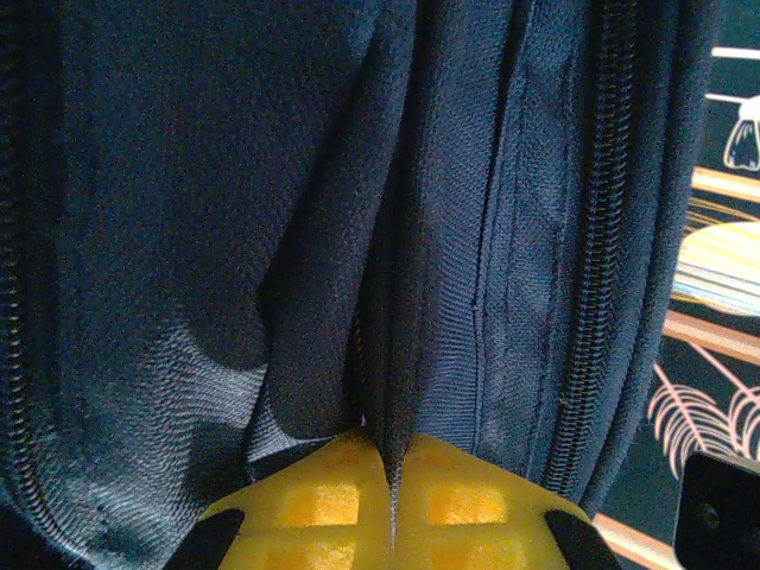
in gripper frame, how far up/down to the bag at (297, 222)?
up 4.7 cm

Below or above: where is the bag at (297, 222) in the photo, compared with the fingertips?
above

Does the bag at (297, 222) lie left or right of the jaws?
left

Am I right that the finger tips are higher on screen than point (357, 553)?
yes

